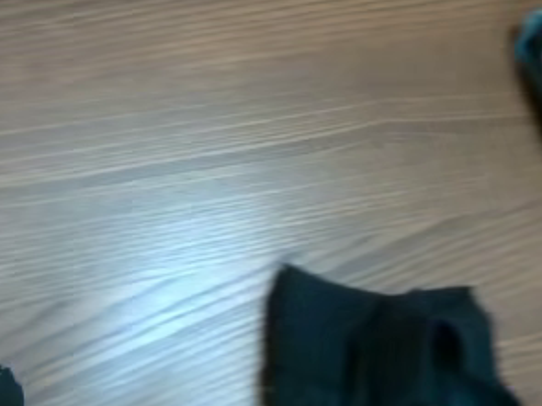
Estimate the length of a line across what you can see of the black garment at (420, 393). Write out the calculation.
Physical size ≈ 18.9 cm
Endpoints: (265, 393), (509, 393)
Apparent size = 509 − 265 = 244 px
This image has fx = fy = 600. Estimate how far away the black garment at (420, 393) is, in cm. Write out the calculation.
Depth = focal length × physical size / apparent size = 600 × 18.9 / 244 = 46.5 cm
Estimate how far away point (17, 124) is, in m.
0.461
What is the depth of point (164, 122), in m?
0.500
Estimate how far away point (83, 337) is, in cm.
43.4
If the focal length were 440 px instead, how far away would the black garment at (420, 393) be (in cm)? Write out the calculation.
Depth = focal length × physical size / apparent size = 440 × 18.9 / 244 = 34.1 cm
